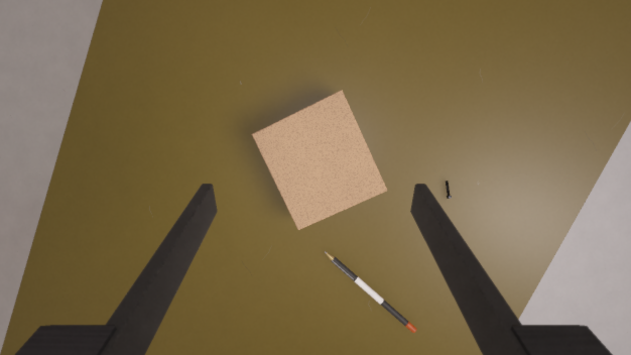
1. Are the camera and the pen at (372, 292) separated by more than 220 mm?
Yes
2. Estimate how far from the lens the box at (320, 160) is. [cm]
30.0 cm
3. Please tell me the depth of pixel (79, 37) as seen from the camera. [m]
1.159 m
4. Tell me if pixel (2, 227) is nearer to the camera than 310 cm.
Yes
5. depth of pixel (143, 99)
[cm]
34.8 cm
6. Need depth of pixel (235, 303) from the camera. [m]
0.370 m
